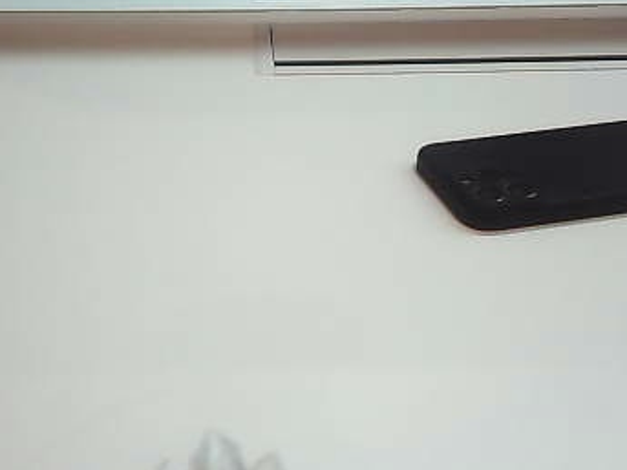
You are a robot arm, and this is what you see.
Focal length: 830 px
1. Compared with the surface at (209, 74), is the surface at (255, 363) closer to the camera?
yes
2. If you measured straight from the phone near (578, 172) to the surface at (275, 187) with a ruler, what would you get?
0.167 meters
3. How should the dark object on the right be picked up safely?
Gently, by its long side edges
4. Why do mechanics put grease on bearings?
Grease reduces friction and wear between the moving parts and helps keep out dirt and moisture.
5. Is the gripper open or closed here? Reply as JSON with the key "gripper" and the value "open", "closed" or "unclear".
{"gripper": "unclear"}
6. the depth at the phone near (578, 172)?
0.465 meters
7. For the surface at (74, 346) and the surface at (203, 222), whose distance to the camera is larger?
the surface at (203, 222)
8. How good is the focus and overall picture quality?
The picture is bright but rather soft and low in detail, with a blurry patch at the bottom edge.
